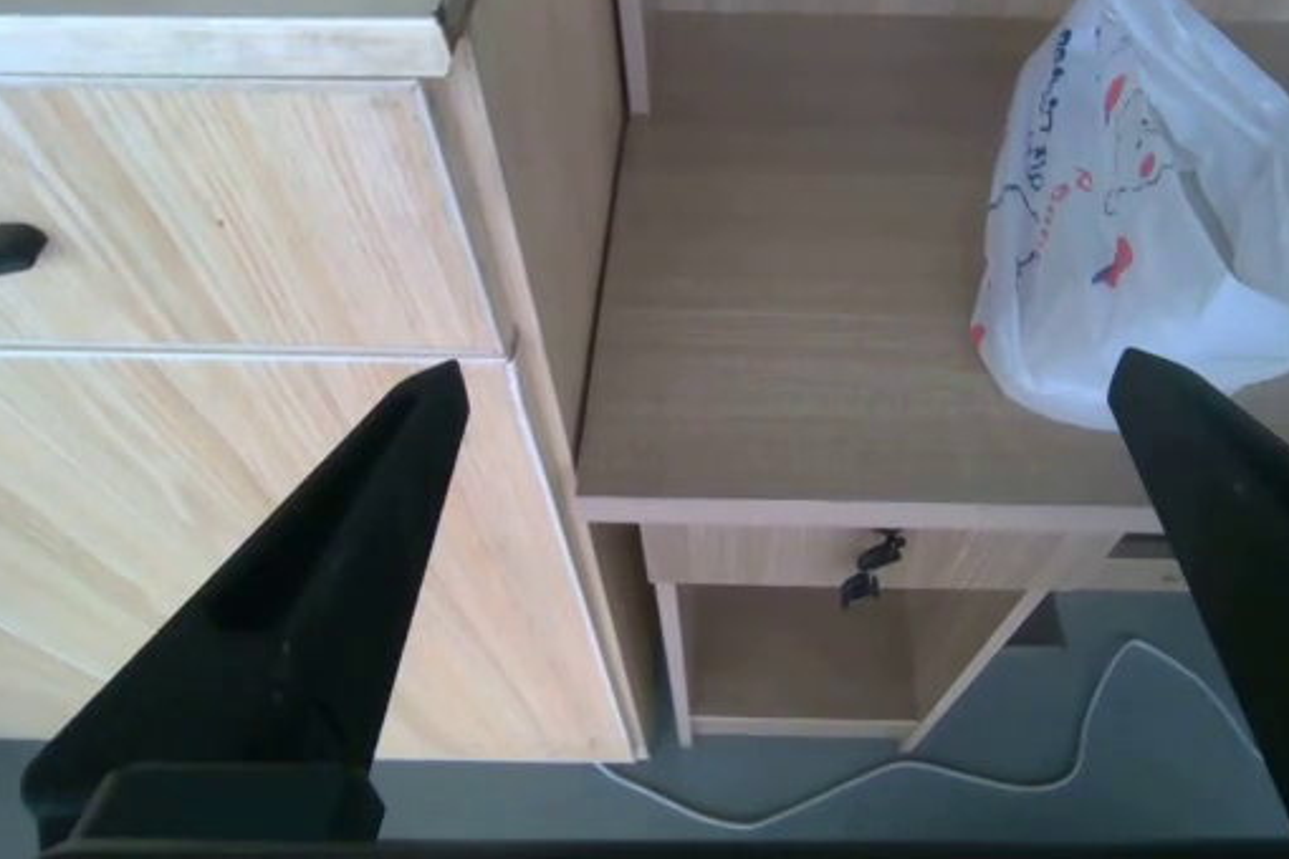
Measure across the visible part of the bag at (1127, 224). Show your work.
True span ≈ 22.3 cm
Opposite edges: (1011, 110), (1279, 373)
Span in the image = √((1279 − 1011)² + (373 − 110)²) = 375 px
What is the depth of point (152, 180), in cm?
27.9
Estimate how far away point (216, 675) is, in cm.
7.5
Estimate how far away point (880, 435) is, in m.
0.472
